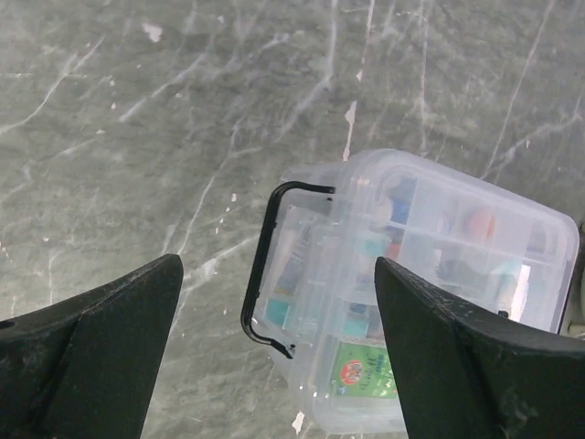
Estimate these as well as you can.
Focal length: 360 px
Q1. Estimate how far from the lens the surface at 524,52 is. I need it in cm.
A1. 42.2

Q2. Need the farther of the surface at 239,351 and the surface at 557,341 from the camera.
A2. surface at 239,351

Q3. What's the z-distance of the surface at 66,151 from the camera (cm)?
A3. 24.6

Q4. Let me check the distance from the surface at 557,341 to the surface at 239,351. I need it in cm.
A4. 28.3

